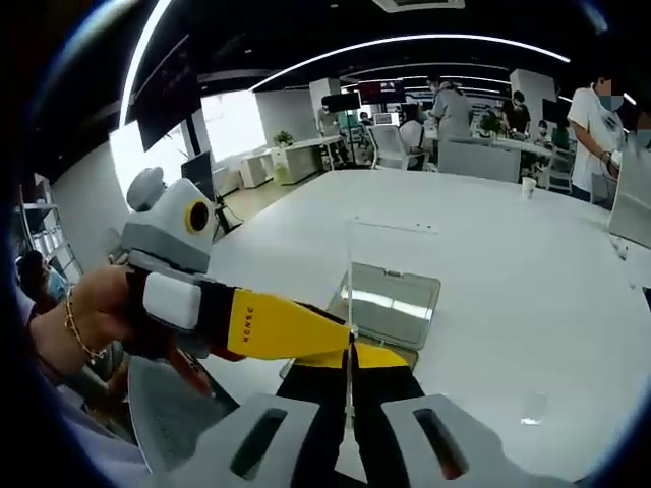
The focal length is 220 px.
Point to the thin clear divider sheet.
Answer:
(350, 295)

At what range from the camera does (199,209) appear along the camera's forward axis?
13.1cm

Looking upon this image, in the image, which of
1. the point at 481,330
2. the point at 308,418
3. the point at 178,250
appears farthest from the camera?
the point at 481,330

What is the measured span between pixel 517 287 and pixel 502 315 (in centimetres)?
9.4

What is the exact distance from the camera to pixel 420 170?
2140 millimetres

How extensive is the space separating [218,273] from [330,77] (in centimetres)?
625.0

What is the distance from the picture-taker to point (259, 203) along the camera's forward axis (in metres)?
3.385

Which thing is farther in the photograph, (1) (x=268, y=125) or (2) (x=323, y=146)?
(1) (x=268, y=125)

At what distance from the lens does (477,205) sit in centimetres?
65.7

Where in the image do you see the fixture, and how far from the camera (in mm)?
(387,305), 327 mm

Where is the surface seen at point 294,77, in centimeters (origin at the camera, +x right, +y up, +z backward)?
(-127.2, 448.7, -421.1)

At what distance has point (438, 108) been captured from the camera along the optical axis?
69.84 inches

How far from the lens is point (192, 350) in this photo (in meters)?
0.082

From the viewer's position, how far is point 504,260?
0.411 m

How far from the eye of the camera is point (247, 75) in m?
3.155

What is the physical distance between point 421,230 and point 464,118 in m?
2.025

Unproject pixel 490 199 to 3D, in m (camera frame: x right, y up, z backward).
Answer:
(0.581, 0.191, -0.683)

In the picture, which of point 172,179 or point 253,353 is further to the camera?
point 172,179

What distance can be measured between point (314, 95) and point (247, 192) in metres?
3.504
